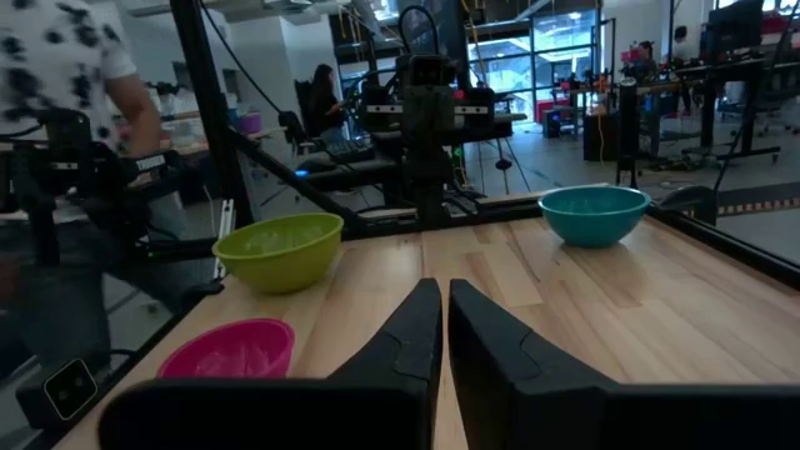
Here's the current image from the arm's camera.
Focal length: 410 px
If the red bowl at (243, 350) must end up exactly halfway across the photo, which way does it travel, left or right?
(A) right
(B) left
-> A
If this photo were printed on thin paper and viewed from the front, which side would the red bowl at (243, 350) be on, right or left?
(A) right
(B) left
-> B
